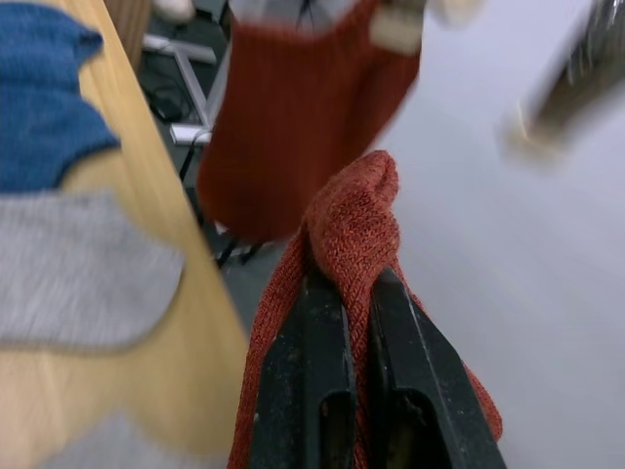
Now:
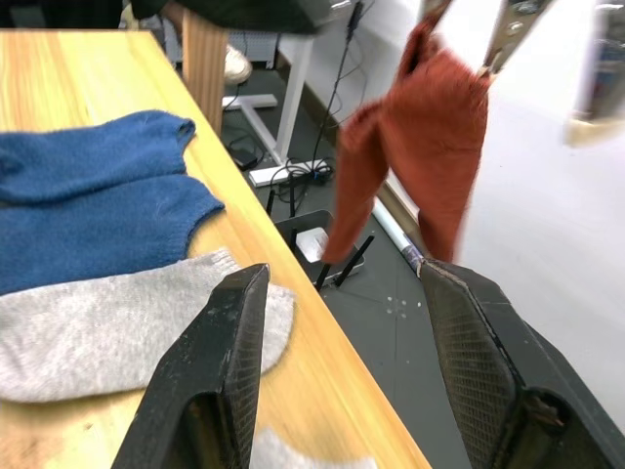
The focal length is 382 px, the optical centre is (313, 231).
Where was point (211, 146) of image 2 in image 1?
[120, 73]
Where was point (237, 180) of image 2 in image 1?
[144, 118]
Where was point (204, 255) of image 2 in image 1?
[80, 196]
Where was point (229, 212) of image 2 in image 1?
[126, 154]
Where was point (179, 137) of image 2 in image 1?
[78, 49]
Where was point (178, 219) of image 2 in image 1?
[53, 145]
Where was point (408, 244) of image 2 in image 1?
hidden
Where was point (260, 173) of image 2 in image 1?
[182, 130]
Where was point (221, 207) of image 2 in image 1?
[115, 145]
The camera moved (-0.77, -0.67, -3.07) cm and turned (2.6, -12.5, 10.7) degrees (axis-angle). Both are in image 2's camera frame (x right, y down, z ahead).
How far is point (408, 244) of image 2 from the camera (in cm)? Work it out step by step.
Same point in image 1: hidden, so can't triangulate
Estimated depth: about 116.3 cm
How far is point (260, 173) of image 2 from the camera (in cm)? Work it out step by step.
Same point in image 1: (182, 130)
Lens distortion: small
Without the rotation = (182, 130) rotated by (-2.6, 12.5, -10.7) degrees = (257, 170)
Parallax in x = 257 - 260 = -3 px, too small to triangulate
Estimated depth: about 125.8 cm
